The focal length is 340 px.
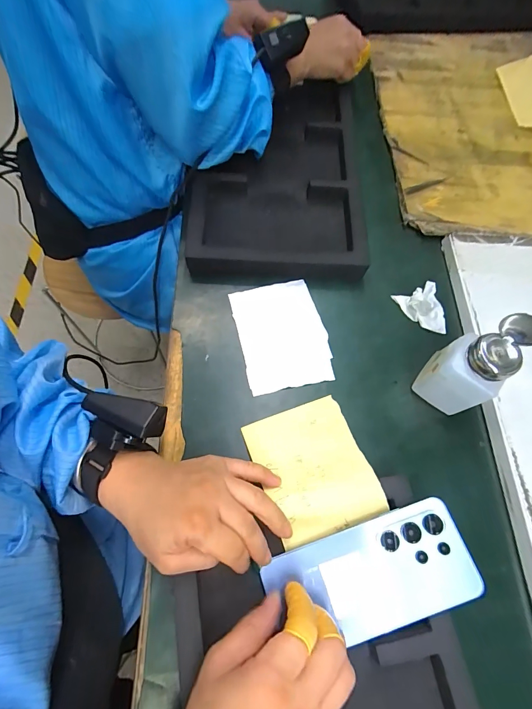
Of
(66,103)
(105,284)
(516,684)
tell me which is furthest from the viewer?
(105,284)

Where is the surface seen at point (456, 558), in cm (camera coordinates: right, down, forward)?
(15.7, 16.8, 28.0)

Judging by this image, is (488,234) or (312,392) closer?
(312,392)

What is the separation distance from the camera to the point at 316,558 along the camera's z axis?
293 mm

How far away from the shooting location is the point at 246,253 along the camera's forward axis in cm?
40.4

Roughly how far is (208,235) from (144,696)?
1.471ft

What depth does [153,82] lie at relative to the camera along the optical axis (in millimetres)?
361

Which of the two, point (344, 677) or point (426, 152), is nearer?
point (344, 677)

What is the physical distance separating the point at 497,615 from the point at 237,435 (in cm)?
28.9

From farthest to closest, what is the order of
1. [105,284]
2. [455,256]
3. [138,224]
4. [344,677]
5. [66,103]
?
[105,284] → [138,224] → [455,256] → [66,103] → [344,677]

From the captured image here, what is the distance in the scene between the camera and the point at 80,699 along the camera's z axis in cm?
28.5

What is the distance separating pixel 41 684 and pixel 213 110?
50.3cm

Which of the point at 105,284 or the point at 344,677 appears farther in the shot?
the point at 105,284

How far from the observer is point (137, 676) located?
0.280 m

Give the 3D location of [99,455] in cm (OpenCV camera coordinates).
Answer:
(-14.4, 8.7, 29.4)

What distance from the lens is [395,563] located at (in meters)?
0.285

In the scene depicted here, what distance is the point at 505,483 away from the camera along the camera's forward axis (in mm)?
340

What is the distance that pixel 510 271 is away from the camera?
431 mm

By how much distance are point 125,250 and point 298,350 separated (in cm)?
31.6

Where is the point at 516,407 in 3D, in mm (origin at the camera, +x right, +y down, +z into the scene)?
(267, 57, 361)

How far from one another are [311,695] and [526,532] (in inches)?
9.55

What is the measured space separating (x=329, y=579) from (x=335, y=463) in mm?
95

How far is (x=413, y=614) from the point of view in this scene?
0.272 meters
